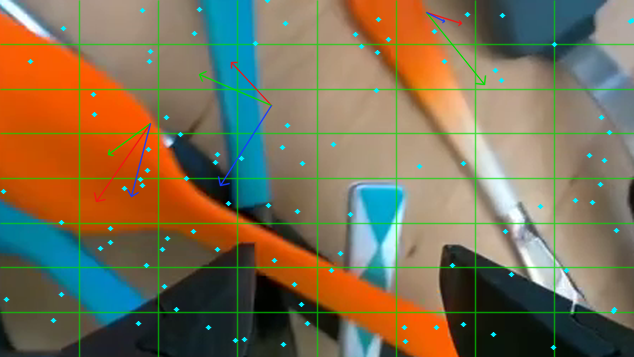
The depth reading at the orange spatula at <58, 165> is 4 inches.
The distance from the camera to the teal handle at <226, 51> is 5 inches.
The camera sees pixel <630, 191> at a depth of 7 inches.
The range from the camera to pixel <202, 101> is 5 inches.
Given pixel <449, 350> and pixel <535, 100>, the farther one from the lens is pixel <535, 100>.
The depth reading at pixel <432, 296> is 7 inches.
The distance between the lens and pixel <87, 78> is 4 inches.
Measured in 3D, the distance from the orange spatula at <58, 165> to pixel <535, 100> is 6 inches.
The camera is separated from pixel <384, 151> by 6 inches.
